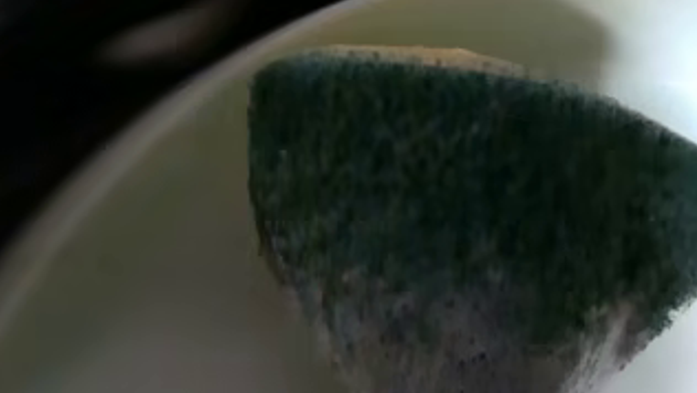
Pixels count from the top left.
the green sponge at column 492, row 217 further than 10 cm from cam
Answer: no
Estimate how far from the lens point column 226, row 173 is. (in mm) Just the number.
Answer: 112
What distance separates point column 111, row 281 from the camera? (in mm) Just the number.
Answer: 112
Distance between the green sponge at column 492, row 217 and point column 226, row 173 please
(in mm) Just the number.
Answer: 53
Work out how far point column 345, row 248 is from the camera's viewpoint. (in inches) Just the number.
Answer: 2.9
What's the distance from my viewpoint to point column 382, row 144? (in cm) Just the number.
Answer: 7.3
